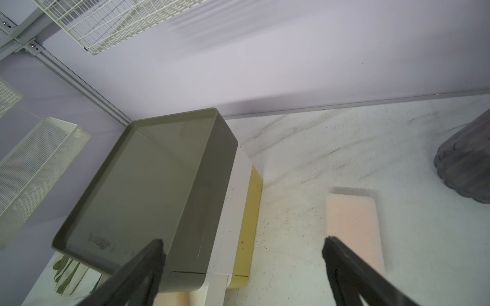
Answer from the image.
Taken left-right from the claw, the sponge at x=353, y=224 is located 174 mm right.
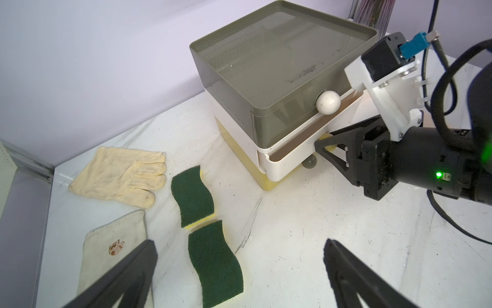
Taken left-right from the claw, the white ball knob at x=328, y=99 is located 108 mm right.
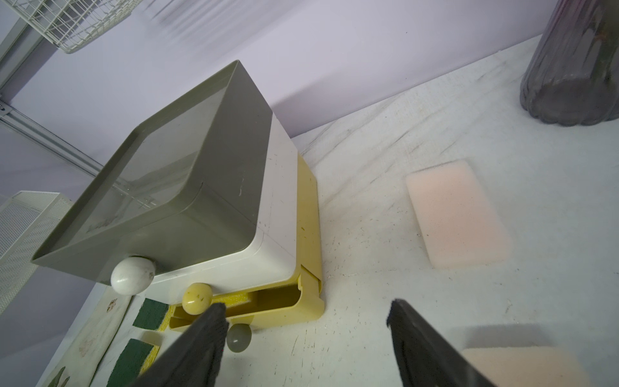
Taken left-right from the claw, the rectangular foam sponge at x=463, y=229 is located 162 mm right.
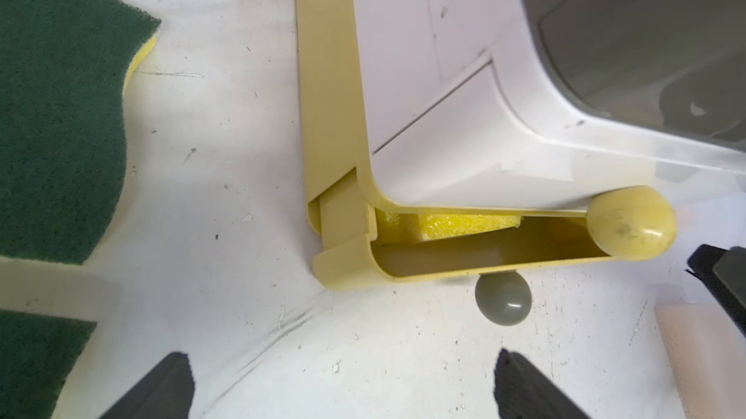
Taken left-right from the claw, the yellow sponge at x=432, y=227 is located 41 mm right.
